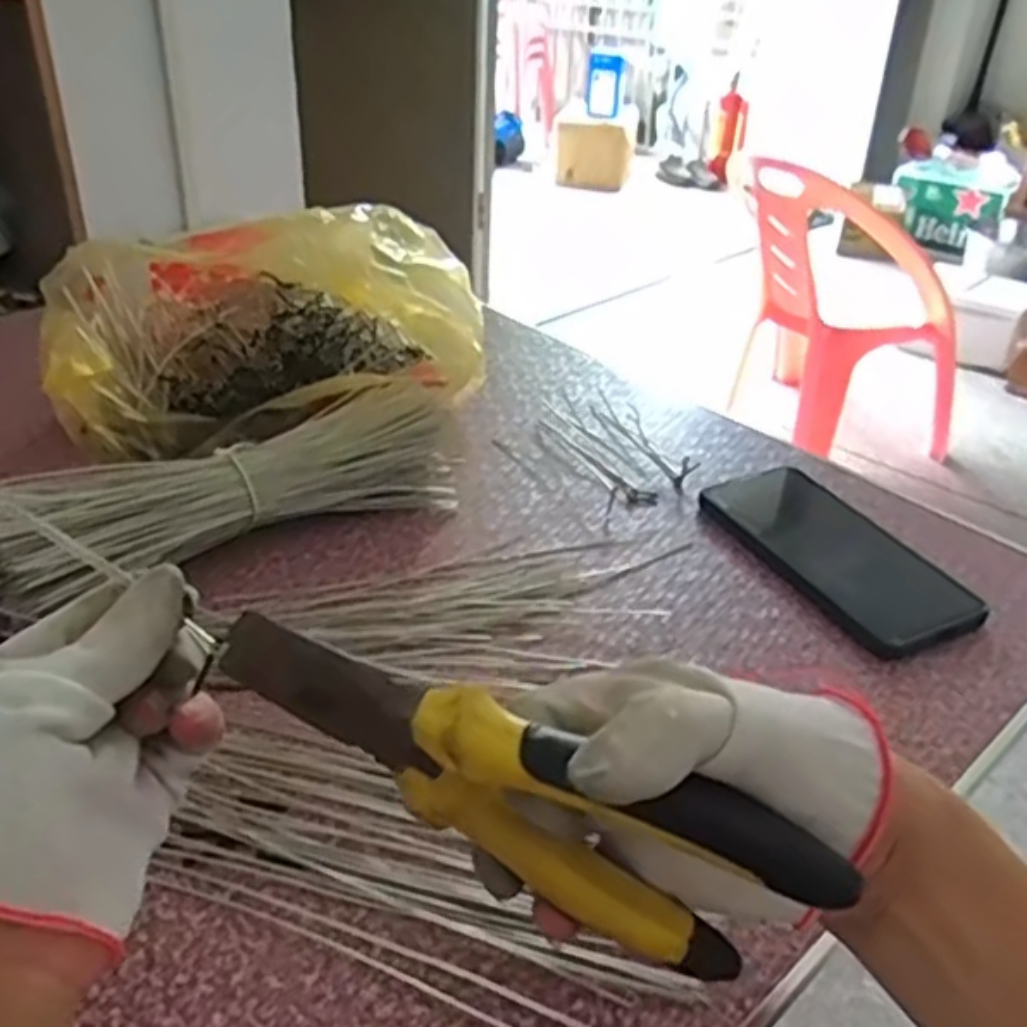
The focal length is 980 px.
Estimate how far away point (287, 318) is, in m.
0.57
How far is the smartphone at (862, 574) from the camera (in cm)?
56.3
